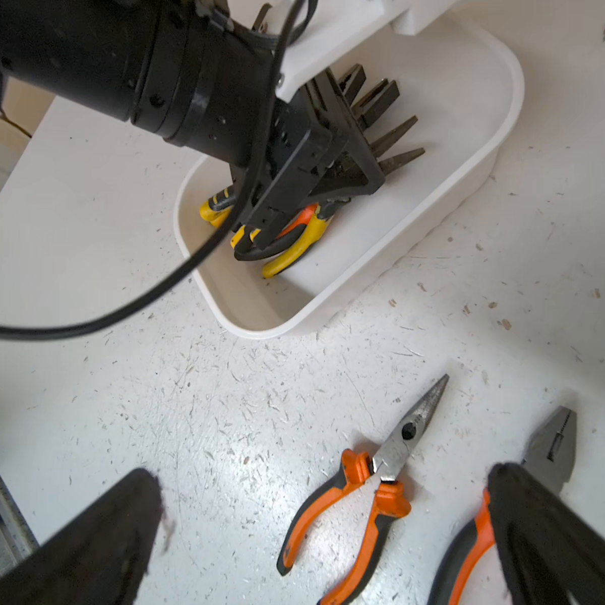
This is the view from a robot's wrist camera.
Where is the orange greener pliers seen at (x=359, y=465) left-right relative to the gripper fingers, and how far in centimetres?
=> Right by 2.7 cm.
Quick check: fingertips to the orange greener pliers seen at (x=359, y=465), along the approach axis, how far in centimetres?
=> 9.0 cm.
